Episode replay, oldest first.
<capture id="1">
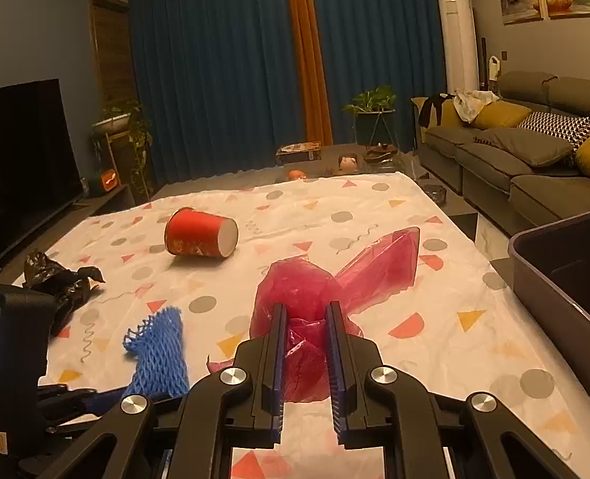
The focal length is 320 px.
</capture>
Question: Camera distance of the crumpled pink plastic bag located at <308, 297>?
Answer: The crumpled pink plastic bag located at <308, 297> has a depth from the camera of 0.12 m.

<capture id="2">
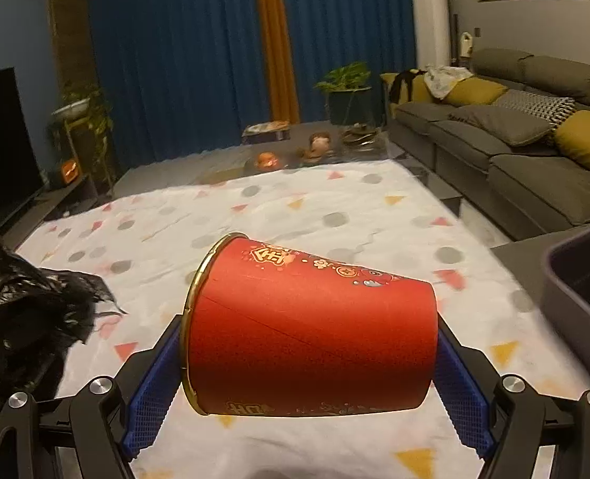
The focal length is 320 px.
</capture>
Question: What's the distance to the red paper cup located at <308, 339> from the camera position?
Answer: In camera coordinates, the red paper cup located at <308, 339> has a depth of 0.09 m.

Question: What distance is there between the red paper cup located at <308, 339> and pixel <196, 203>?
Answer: A string stretched from the red paper cup located at <308, 339> to pixel <196, 203> would measure 0.45 m.

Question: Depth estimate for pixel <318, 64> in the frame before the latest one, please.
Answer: From where the picture was taken, pixel <318, 64> in the frame before the latest one is about 2.82 m away.

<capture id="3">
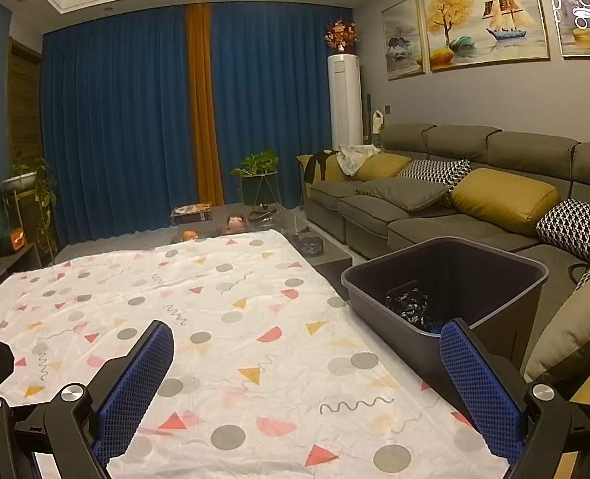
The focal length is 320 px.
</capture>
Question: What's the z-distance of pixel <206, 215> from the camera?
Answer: The distance between the lens and pixel <206, 215> is 1.89 m.

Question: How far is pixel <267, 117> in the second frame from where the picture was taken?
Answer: The camera is separated from pixel <267, 117> in the second frame by 2.99 m.

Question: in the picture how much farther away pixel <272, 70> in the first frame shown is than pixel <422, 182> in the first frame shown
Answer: The additional distance from the camera to pixel <272, 70> in the first frame shown, beyond pixel <422, 182> in the first frame shown, is 1.65 m.

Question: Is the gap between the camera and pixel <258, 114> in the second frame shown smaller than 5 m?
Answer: yes

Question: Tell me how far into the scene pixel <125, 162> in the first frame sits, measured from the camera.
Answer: The estimated depth of pixel <125, 162> in the first frame from the camera is 2.15 m.

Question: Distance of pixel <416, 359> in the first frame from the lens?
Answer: The distance between the lens and pixel <416, 359> in the first frame is 0.23 m.

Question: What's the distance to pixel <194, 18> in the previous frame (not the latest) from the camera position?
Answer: Pixel <194, 18> in the previous frame (not the latest) is at a depth of 2.41 m.

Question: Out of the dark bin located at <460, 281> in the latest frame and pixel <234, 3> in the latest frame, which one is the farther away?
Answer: Comparing pixel <234, 3> in the latest frame and the dark bin located at <460, 281> in the latest frame, the more distant object is pixel <234, 3> in the latest frame.

